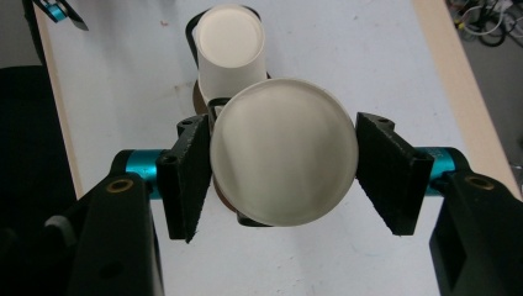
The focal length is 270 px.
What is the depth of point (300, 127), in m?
0.104
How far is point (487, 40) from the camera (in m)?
1.193
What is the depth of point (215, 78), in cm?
22.4
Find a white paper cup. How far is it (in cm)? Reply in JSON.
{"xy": [230, 38], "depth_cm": 21.1}
